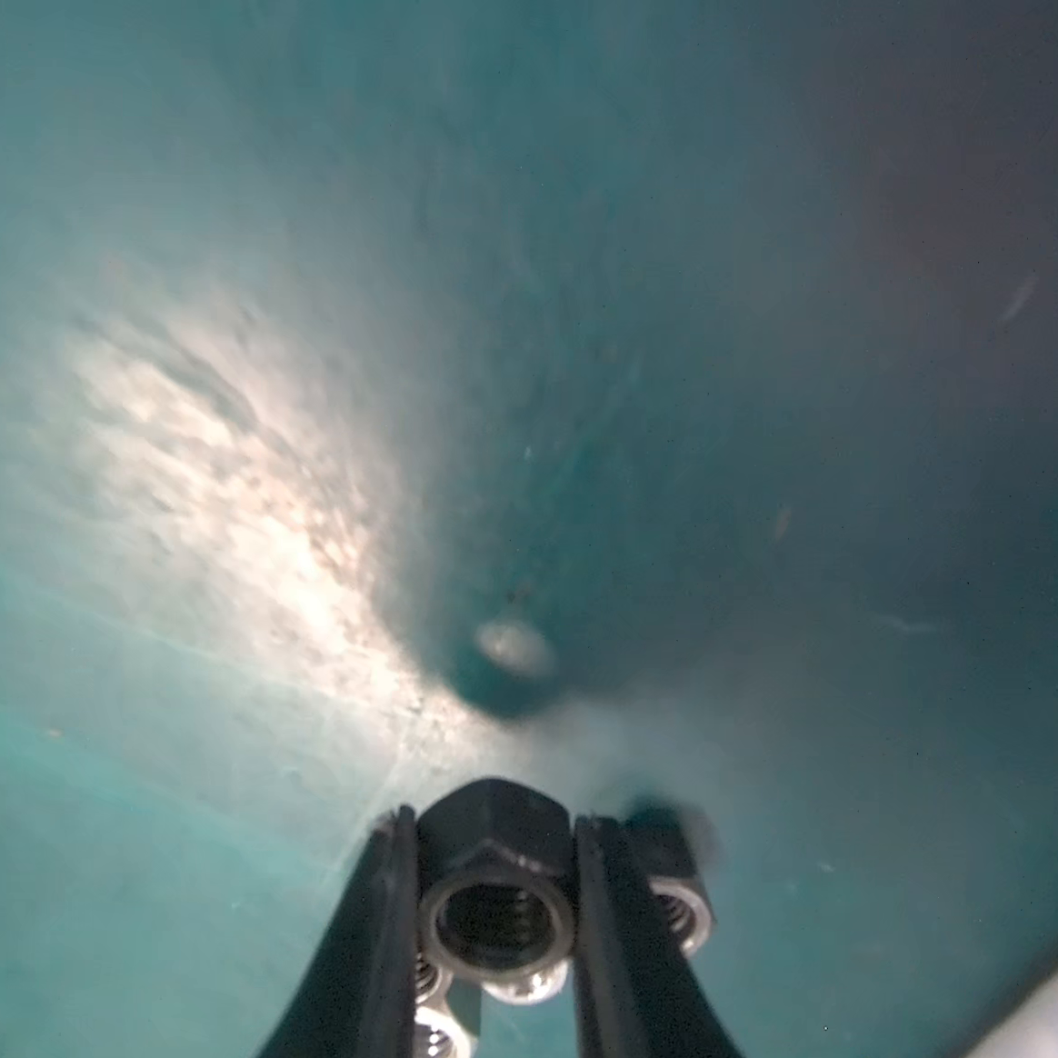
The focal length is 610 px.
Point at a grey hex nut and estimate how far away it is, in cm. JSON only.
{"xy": [493, 834], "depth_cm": 8.1}
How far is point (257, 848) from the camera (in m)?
0.125
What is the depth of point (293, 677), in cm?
11.2
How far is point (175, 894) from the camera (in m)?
0.129
